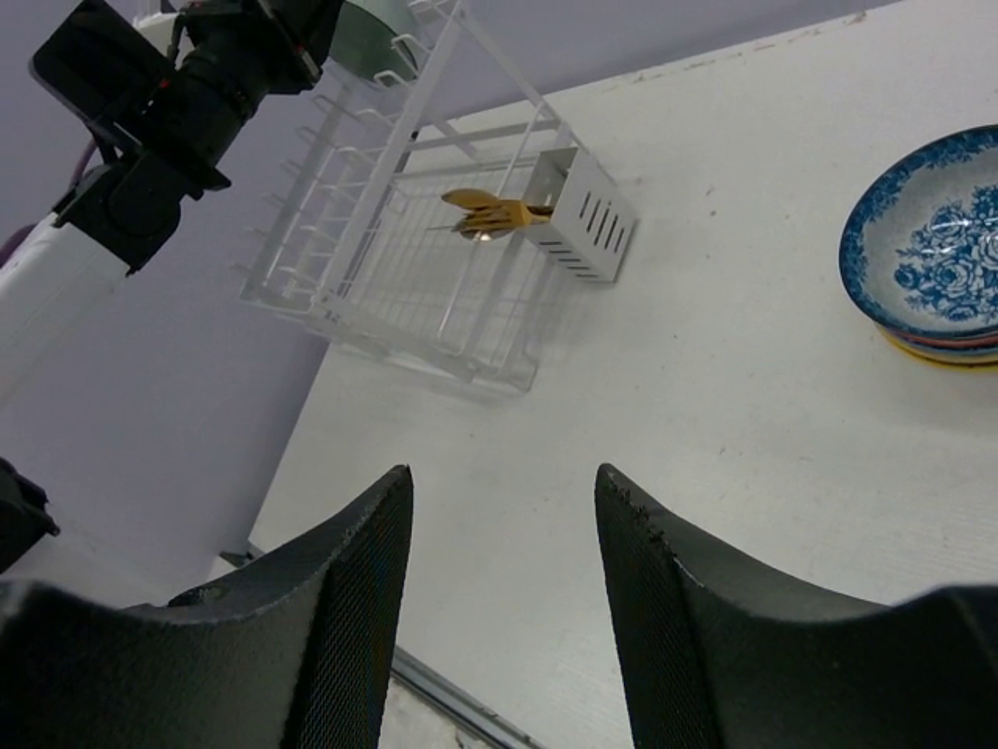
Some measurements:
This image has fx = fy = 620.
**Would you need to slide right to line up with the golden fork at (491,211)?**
nope

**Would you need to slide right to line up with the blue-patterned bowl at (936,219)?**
yep

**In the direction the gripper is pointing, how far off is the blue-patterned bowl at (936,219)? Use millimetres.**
223 millimetres

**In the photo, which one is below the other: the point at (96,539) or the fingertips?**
the point at (96,539)

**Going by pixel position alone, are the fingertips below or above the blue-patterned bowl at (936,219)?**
below

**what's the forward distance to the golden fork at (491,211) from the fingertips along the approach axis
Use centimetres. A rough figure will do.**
34 centimetres

